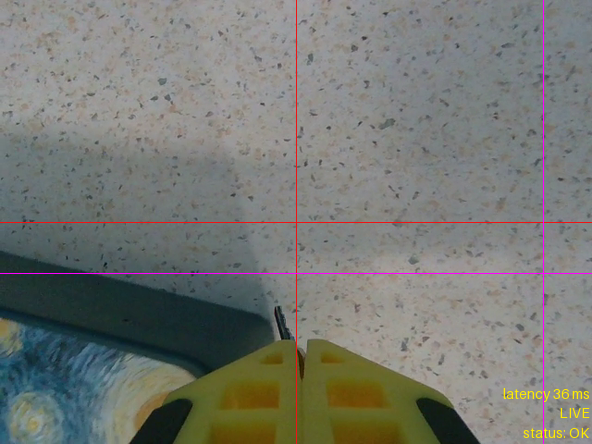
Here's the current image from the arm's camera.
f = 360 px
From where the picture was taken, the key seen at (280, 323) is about 15.7 cm away.
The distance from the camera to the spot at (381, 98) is 16.1 cm.
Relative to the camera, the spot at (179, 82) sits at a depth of 17.3 cm.
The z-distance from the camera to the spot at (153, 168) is 17.2 cm.
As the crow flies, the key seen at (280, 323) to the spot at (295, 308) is 0.9 cm.
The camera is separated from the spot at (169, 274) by 16.8 cm.
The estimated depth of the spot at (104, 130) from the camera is 17.6 cm.
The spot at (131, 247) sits 17.1 cm from the camera.
